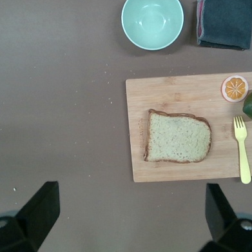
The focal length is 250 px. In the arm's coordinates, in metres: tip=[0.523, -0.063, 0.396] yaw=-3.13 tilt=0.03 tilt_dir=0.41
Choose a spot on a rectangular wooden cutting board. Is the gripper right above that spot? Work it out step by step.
Rectangular wooden cutting board: pixel (185, 88)
Going straight down, the gripper lands at: (150, 102)
Offset right in the image ≈ 0.076 m
Offset up in the image ≈ 0.031 m
Image right, in the arm's axes = (cos(yaw), sin(yaw)) = (cos(-3.13), sin(-3.13)) = (-1.000, -0.012)
Image up, in the arm's axes = (-sin(yaw), cos(yaw)) = (0.012, -1.000)
Move = offset right × image right + offset up × image up = 0.076 × (-1.000, -0.012) + 0.031 × (0.012, -1.000) = (-0.076, -0.032) m
Goal = tip + move = (0.523, -0.063) + (-0.076, -0.032) = (0.447, -0.095) m
Distance to move = √((-0.076)² + (-0.032)²) = 0.082 m
Lined up (within 0.02 m)? 0.082 ≥ 0.02, so no
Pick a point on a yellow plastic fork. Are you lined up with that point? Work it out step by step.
Yellow plastic fork: pixel (242, 149)
Going straight down, the gripper lands at: (150, 102)
Offset right in the image ≈ 0.205 m
Offset up in the image ≈ -0.107 m
Image right, in the arm's axes = (cos(yaw), sin(yaw)) = (cos(-3.13), sin(-3.13)) = (-1.000, -0.012)
Image up, in the arm's axes = (-sin(yaw), cos(yaw)) = (0.012, -1.000)
Move = offset right × image right + offset up × image up = 0.205 × (-1.000, -0.012) + (-0.107) × (0.012, -1.000) = (-0.206, 0.105) m
Goal = tip + move = (0.523, -0.063) + (-0.206, 0.105) = (0.317, 0.042) m
Distance to move = √((-0.206)² + 0.105²) = 0.231 m
Lined up (within 0.02 m)? 0.231 ≥ 0.02, so no
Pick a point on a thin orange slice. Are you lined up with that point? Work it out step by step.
Thin orange slice: pixel (236, 88)
Going straight down, the gripper lands at: (150, 102)
Offset right in the image ≈ 0.184 m
Offset up in the image ≈ 0.029 m
Image right, in the arm's axes = (cos(yaw), sin(yaw)) = (cos(-3.13), sin(-3.13)) = (-1.000, -0.012)
Image up, in the arm's axes = (-sin(yaw), cos(yaw)) = (0.012, -1.000)
Move = offset right × image right + offset up × image up = 0.184 × (-1.000, -0.012) + 0.029 × (0.012, -1.000) = (-0.184, -0.031) m
Goal = tip + move = (0.523, -0.063) + (-0.184, -0.031) = (0.339, -0.094) m
Distance to move = √((-0.184)² + (-0.031)²) = 0.187 m
Lined up (within 0.02 m)? 0.187 ≥ 0.02, so no
